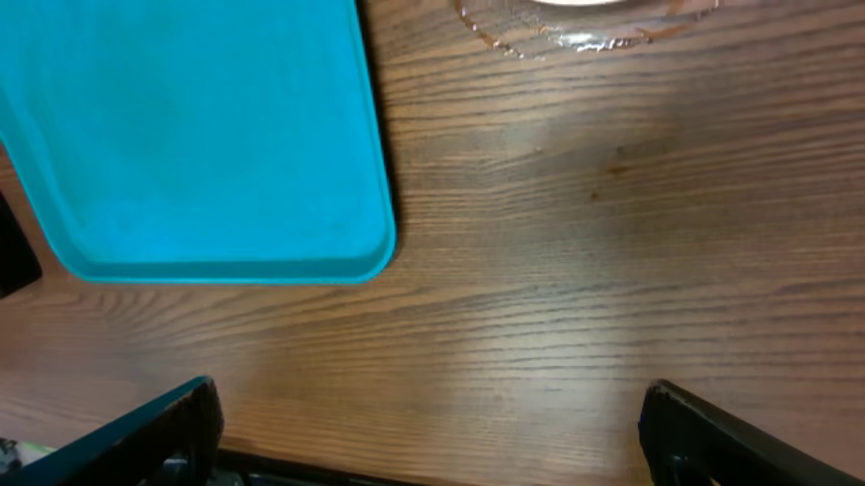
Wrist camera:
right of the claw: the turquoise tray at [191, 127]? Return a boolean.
false
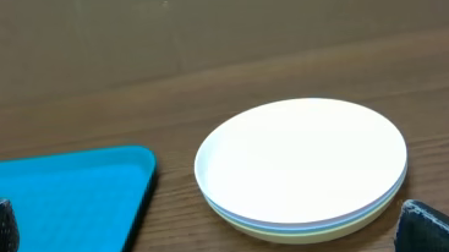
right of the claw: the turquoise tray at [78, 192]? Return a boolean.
false
